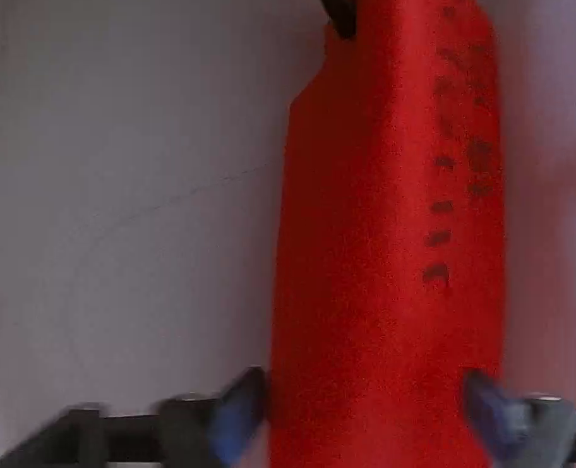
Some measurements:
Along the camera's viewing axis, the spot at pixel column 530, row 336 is six inches out.
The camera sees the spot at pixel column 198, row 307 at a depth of seven inches.
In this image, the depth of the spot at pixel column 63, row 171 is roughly six inches.
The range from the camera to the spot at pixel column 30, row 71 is six inches.
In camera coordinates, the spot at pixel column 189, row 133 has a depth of seven inches.
